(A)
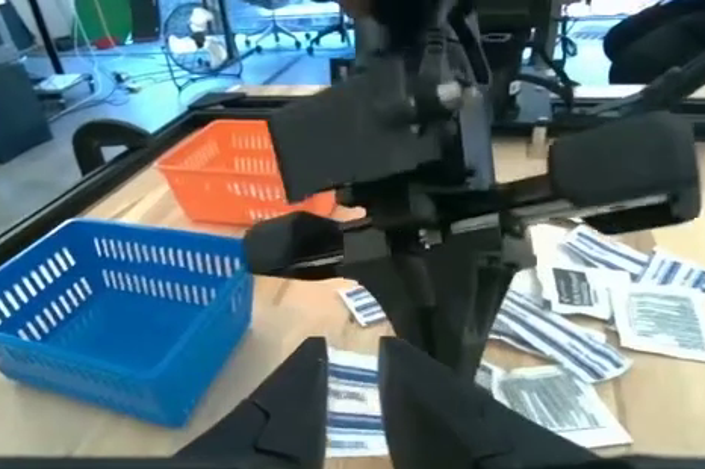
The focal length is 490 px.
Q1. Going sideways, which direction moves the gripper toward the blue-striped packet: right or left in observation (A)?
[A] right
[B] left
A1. A

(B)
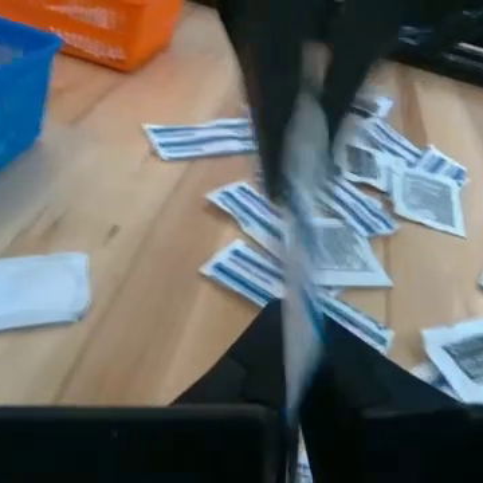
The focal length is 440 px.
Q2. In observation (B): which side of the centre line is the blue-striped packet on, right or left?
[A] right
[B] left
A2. A

